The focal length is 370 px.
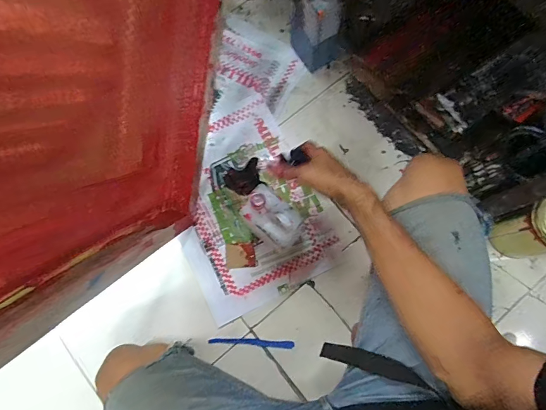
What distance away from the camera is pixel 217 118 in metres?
0.832

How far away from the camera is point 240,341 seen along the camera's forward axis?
0.738 meters

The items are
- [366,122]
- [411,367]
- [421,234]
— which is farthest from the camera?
[366,122]

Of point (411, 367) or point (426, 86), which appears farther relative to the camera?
point (426, 86)

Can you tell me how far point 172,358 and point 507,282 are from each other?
65.4 cm

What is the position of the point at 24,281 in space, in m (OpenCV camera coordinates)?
(-0.288, 0.088, 0.443)

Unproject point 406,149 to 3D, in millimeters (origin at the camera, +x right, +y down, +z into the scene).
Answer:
(296, -122, 815)

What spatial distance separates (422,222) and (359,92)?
0.420 metres

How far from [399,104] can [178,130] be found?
0.463 metres

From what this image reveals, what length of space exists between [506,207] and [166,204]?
2.034 ft

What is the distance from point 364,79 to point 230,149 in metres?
0.331

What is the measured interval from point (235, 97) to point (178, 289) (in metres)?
0.434

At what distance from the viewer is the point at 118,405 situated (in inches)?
22.67

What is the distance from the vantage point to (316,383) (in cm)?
70.8

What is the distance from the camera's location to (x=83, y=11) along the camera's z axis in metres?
0.402

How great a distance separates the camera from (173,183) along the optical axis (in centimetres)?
70.0

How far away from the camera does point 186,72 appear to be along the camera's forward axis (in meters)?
0.622

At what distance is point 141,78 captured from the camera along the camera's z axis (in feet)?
1.750

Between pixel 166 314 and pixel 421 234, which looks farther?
pixel 166 314

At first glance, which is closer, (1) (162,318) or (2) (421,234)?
(2) (421,234)

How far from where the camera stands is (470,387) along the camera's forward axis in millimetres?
355

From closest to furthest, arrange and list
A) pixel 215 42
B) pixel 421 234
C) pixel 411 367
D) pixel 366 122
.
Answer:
pixel 411 367, pixel 421 234, pixel 215 42, pixel 366 122

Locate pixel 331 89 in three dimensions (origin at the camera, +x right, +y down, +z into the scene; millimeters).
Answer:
(131, -259, 834)
